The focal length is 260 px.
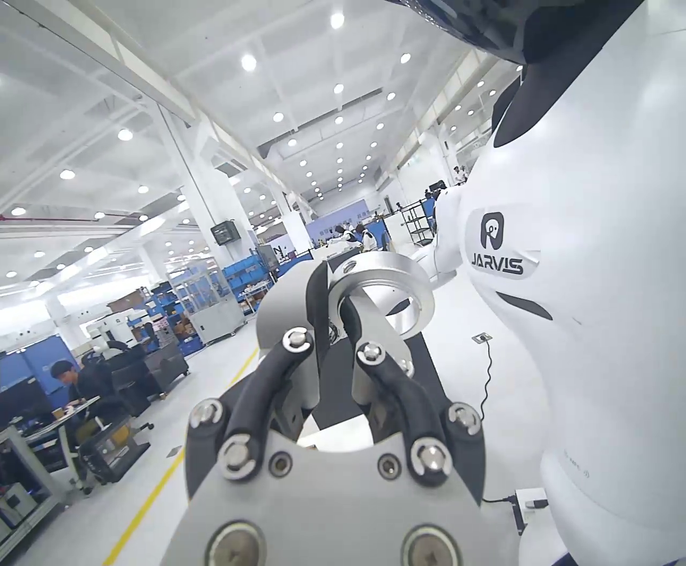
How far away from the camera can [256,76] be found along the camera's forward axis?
5.48 metres

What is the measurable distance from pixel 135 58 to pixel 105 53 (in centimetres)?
72.7

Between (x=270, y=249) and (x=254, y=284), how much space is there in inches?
43.84

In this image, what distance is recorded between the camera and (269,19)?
4375mm

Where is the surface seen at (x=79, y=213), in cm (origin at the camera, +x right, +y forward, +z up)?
(-663.8, 625.5, 192.3)

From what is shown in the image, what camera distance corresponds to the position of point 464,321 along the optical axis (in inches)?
97.04

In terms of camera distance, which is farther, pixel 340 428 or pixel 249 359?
pixel 249 359

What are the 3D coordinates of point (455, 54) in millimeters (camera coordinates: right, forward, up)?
(3231, 6428, 6216)

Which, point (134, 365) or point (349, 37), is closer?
point (134, 365)

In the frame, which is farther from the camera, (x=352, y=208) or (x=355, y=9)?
(x=352, y=208)

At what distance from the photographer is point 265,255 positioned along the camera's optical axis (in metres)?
7.28

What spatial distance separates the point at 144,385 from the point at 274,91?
684.0 centimetres

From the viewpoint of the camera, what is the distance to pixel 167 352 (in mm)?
4282

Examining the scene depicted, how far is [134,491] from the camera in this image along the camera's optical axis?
6.407 ft

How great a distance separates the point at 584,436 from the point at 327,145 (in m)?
9.39

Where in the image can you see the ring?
(383, 289)

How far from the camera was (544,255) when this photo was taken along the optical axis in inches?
6.69

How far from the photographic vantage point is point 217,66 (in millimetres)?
4902
